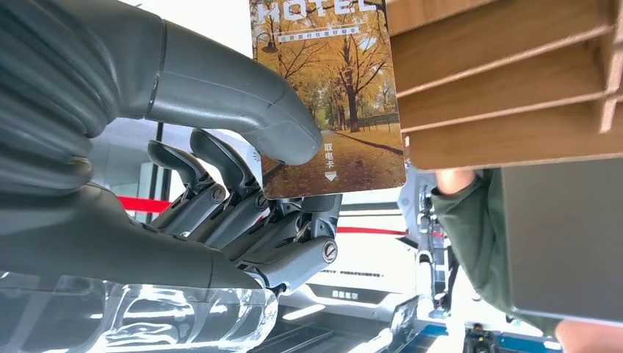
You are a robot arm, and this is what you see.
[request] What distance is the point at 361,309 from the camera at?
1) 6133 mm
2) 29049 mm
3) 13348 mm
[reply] 1
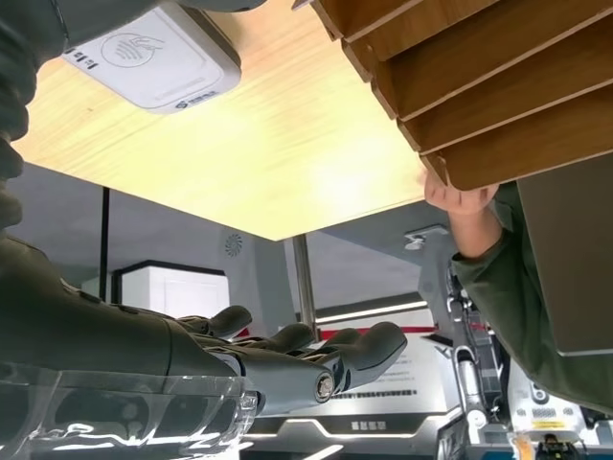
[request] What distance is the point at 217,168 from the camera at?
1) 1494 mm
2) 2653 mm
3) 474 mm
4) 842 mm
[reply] 3
